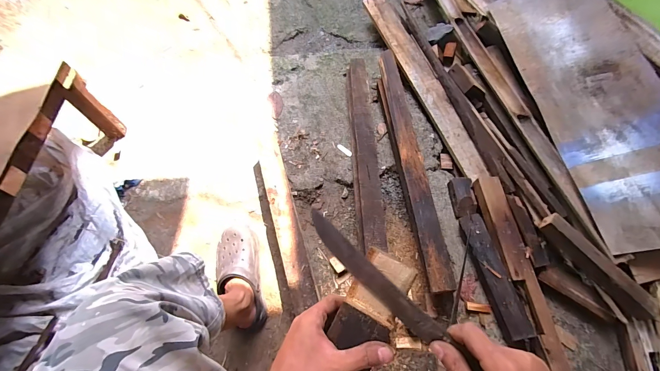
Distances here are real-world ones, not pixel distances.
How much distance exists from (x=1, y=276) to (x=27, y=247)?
0.09m

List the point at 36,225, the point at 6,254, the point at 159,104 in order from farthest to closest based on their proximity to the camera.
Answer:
the point at 159,104 > the point at 36,225 > the point at 6,254

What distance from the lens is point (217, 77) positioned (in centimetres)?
116.8

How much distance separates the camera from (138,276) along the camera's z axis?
1.390 ft

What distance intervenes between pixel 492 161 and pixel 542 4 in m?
0.60

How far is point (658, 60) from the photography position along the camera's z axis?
86.1cm

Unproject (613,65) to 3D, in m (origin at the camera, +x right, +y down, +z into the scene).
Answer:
(0.821, -0.349, 0.864)

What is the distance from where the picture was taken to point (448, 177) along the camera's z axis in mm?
948

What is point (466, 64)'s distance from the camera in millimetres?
1123

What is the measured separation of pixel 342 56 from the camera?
1222 mm

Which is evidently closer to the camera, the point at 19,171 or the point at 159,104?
the point at 19,171

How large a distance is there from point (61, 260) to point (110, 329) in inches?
30.97

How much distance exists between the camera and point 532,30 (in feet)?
3.26

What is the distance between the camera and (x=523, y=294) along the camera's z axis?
2.440 feet

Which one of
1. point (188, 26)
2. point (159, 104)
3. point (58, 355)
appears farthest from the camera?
point (188, 26)

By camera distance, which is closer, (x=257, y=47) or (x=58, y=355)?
(x=58, y=355)

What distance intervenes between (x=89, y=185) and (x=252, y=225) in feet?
1.63

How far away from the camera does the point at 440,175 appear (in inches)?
37.41

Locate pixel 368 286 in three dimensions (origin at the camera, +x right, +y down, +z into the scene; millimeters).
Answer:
(43, 113, 334)

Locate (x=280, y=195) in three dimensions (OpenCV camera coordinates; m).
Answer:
(-0.140, 0.029, 0.846)

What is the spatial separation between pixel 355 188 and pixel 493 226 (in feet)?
1.28

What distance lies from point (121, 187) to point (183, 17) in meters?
0.91

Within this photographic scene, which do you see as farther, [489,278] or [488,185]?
[488,185]
